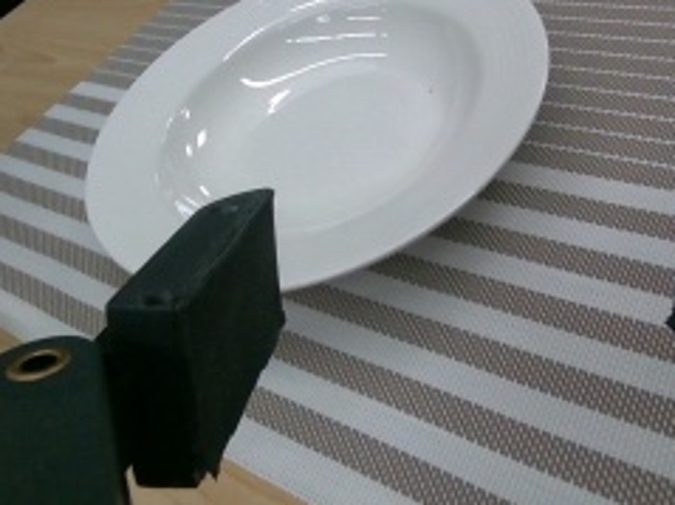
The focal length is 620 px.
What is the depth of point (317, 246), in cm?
21.7
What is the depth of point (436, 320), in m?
0.221
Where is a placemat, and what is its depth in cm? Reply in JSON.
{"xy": [484, 396], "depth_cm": 19.9}
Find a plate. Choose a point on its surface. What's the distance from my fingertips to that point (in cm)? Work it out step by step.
Where the fingertips would meet: at (476, 227), depth: about 11.2 cm
Plate: at (348, 94), depth: about 30.9 cm
Ahead = object depth - fingertip depth = 30.9 - 11.2 = 19.7 cm
Right of the fingertips: about -4.9 cm
Down from the fingertips: about -5.5 cm
Straight-line distance = sqrt(ahead^2 + right^2 + down^2) = sqrt(19.7^2 + (-4.9)^2 + (-5.5)^2) = 21.0 cm
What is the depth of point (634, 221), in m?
0.227
